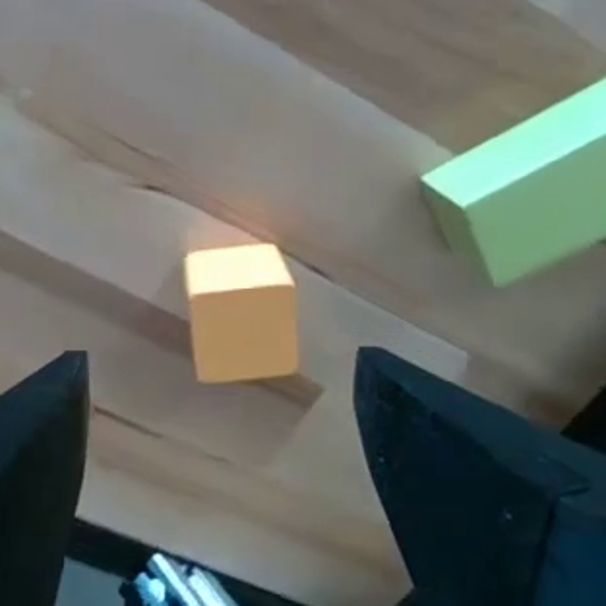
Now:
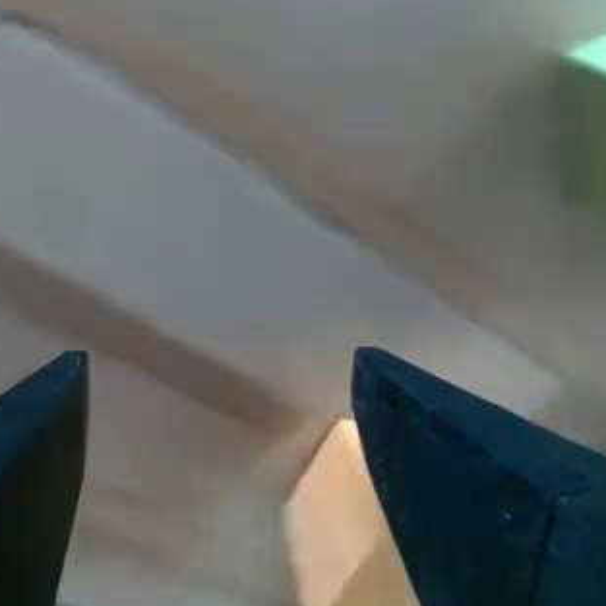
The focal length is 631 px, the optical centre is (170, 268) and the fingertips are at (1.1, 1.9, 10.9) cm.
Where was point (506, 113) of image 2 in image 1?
[398, 207]
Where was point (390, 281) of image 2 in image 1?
[356, 301]
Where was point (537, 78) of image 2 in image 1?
[410, 189]
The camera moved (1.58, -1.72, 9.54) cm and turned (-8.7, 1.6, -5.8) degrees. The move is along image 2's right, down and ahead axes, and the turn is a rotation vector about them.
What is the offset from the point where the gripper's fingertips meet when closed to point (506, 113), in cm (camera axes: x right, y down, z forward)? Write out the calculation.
Same point in image 1: (398, 207)
Lens distortion: small
With the camera's turn undone = (398, 207) rotated by (8.7, -1.6, 5.8) degrees = (393, 132)
Shift in x = 393 - 506 = -113 px
Pixels from centre = 393 - 170 = 223 px
Depth = (focal length * move right - pixels from centre * move ahead) / shift = (631 * 1.58 - 223 * 9.54) / (-113) = (996.98 - 2127.42) / (-113) = -1130.44 / (-113) = 10.0 cm
Right of the camera = (x - centre x) * depth / focal length = (506 - 170) * 10.0 / 631 = 5.3 cm
Down from the camera = (y - centre y) * depth / focal length = (113 - 268) * 10.0 / 631 = -2.5 cm
From the fingertips = (right, down, depth) - fingertips = (5.3, -2.5, 10.0) - (1.1, 1.9, 10.9) = (4.2, -4.4, -0.9) cm
Would closing now pinch that exact spot? no
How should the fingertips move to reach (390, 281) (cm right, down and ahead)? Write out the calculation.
Same point in image 1: (356, 301)
Lens distortion: small
With the camera's turn undone = (356, 301) rotated by (8.7, -1.6, 5.8) degrees = (338, 223)
Shift in y = 223 - 281 = -58 px
Pixels from centre = 223 - 268 = -45 px
Depth = (focal length * move down - pixels from centre * move ahead) / shift = (631 * (-1.72) - (-45) * 9.54) / (-58) = (-1085.32 - (-429.3)) / (-58) = -656.02 / (-58) = 11.3 cm
Right of the camera = (x - centre x) * depth / focal length = (390 - 170) * 11.3 / 631 = 3.9 cm
Down from the camera = (y - centre y) * depth / focal length = (281 - 268) * 11.3 / 631 = 0.2 cm
From the fingertips = (right, down, depth) - fingertips = (3.9, 0.2, 11.3) - (1.1, 1.9, 10.9) = (2.8, -1.7, 0.4) cm
Would closing now pinch that exact spot? maybe
